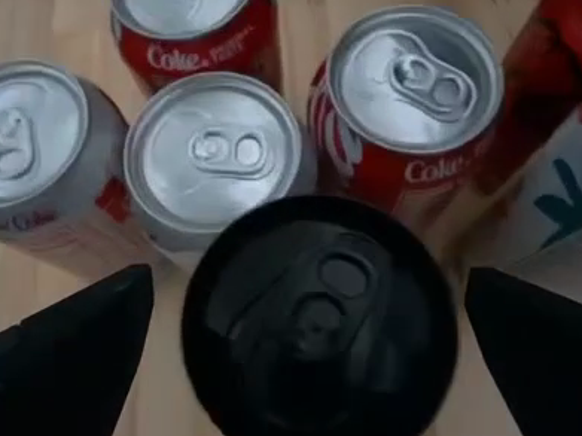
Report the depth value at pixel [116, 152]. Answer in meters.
roughly 0.161 m

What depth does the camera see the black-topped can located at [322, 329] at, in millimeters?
roughly 95 mm

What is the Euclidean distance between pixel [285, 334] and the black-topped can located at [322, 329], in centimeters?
roughly 0.7 cm

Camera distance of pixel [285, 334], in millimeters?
roughly 95 mm

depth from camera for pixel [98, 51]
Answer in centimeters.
roughly 30.2 cm

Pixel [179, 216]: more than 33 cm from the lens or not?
no

